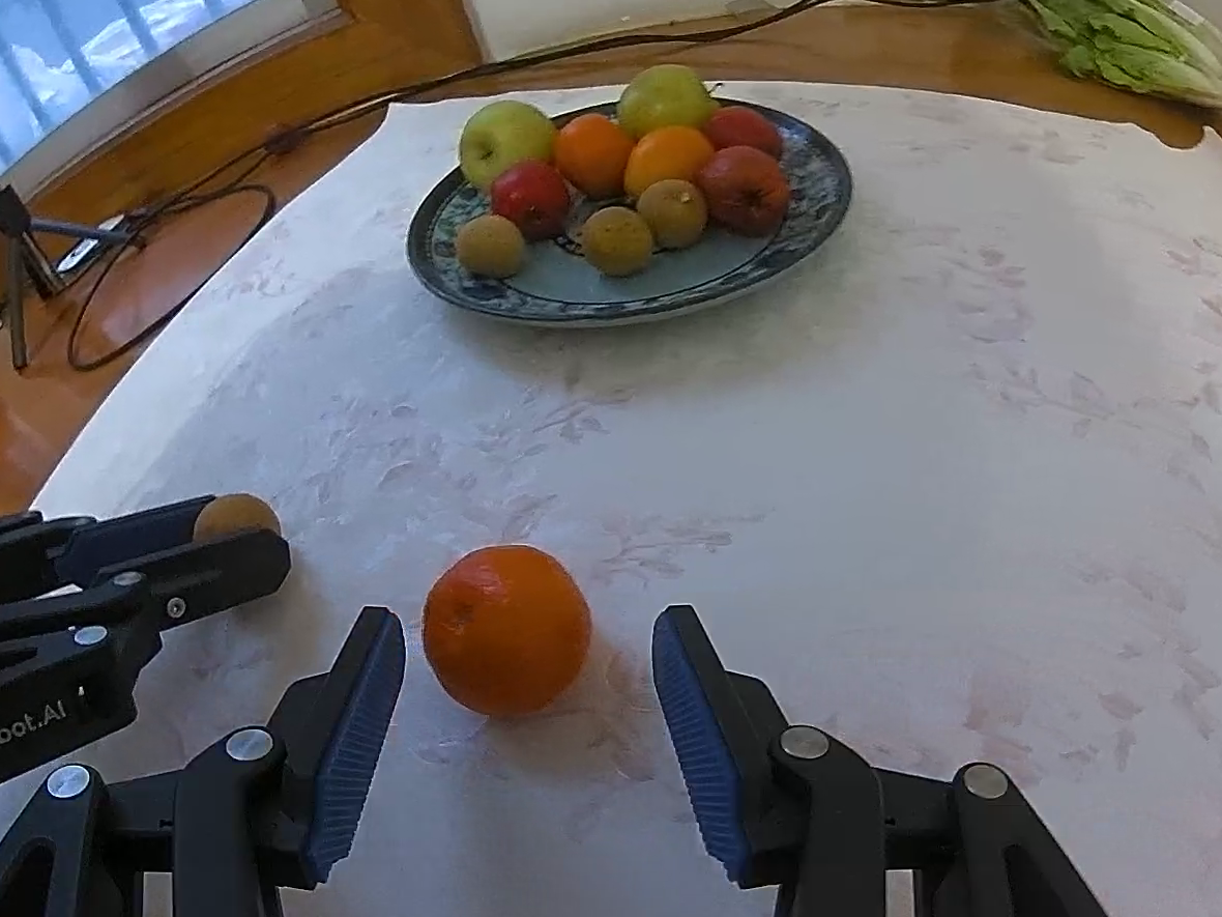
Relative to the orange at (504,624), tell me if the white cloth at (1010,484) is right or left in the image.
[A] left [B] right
[B]
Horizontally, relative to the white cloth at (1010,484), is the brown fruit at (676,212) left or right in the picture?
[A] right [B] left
[B]
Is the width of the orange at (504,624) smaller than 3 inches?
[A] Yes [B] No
[A]
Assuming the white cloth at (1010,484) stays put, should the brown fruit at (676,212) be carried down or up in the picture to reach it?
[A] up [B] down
[B]
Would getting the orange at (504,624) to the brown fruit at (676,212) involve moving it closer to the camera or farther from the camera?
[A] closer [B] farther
[B]
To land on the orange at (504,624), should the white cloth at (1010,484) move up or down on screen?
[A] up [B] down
[B]
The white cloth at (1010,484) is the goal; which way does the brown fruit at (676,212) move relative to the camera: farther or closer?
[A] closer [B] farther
[A]
